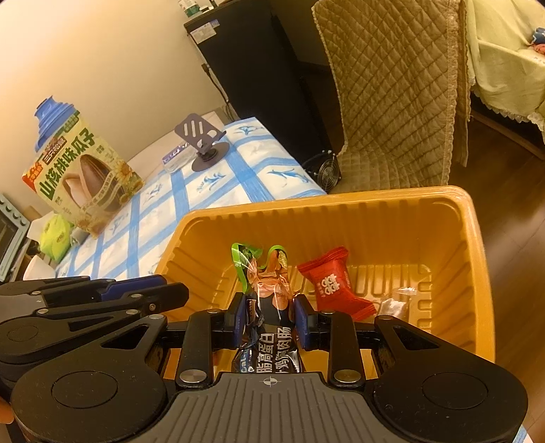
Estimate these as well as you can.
Between the surface at [230, 186] and the ribbed orange plastic tray at [461, 247], the object deeper in the scene is the surface at [230, 186].
Relative to the camera, the surface at [392, 159] sits at a depth of 70 cm.
Along the camera's viewing axis, the surface at [341, 27] is 53 cm out.
The 3D distance between the surface at [341, 27] and the ribbed orange plastic tray at [461, 247] comes to 65 cm.
When the surface at [270, 80] and the surface at [326, 147] are compared by distance to the camera, the closer is the surface at [270, 80].
Along the camera's viewing axis, the surface at [325, 143] is 103 cm out.
From the viewpoint of this photo, the surface at [474, 228] is 13 cm away.
